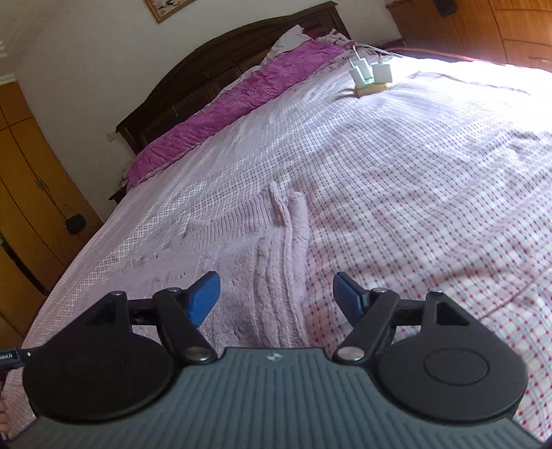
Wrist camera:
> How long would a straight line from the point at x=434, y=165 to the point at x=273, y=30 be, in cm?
around 202.1 centimetres
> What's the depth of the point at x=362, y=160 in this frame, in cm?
around 30.0 centimetres
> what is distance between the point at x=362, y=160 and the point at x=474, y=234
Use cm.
around 18.6 centimetres
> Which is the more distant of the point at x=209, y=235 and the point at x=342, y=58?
the point at x=342, y=58
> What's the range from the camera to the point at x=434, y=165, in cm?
around 21.8 centimetres
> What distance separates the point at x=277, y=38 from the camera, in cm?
around 167.3 centimetres
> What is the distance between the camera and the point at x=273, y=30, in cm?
around 164.6 centimetres
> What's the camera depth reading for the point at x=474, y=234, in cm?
around 13.5 centimetres
